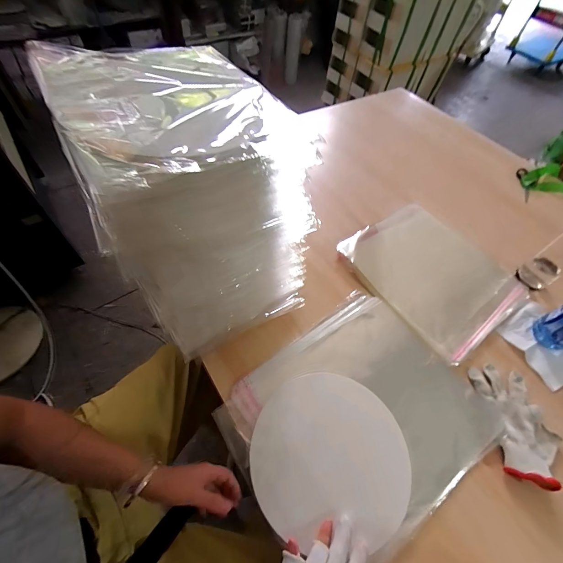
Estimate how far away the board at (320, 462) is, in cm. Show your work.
Edges: (307, 374), (307, 553)
Actual size ≈ 27.8 cm
Apparent size = 553 - 374 = 179 px
Focal length ≈ 290 px
Distance from the camera = focal length · actual size / apparent size = 290 · 27.8 / 179 = 45.0 cm
